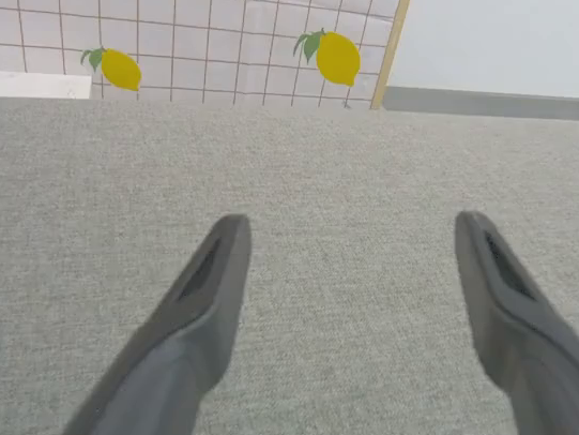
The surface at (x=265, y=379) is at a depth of 16cm.
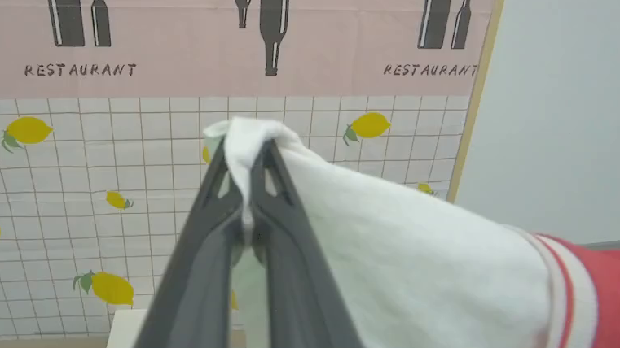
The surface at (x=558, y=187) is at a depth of 109cm.
